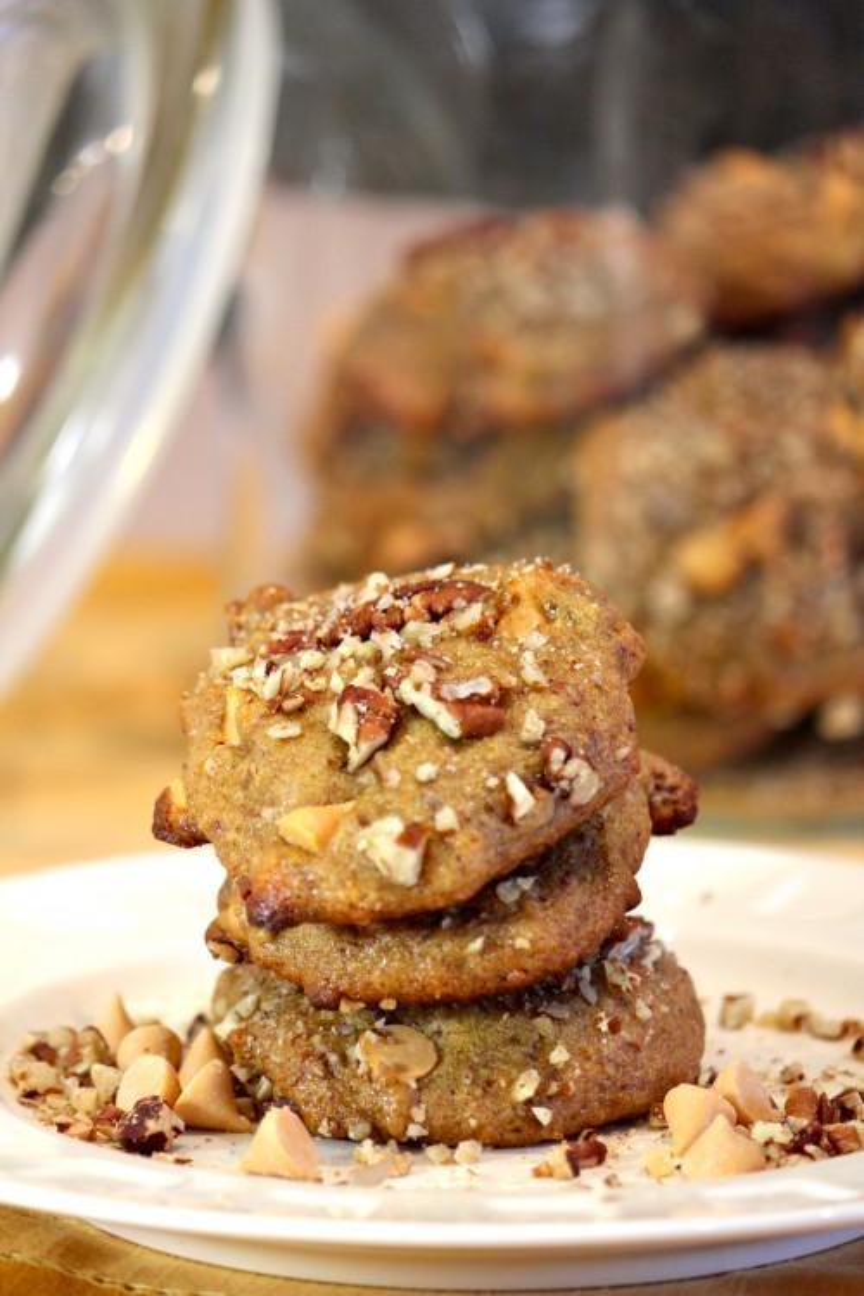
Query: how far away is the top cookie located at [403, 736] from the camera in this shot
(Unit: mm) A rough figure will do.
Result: approx. 359 millimeters
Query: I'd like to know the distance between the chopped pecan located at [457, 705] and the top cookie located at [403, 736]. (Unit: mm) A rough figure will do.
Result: approx. 9 millimeters
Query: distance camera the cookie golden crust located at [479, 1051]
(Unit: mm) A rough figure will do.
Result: approx. 368 millimeters
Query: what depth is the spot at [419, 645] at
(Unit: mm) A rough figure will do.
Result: approx. 372 millimeters
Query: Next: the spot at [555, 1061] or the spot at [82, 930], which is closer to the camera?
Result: the spot at [555, 1061]
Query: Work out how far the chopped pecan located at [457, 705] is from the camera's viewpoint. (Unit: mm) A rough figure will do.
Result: approx. 356 millimeters
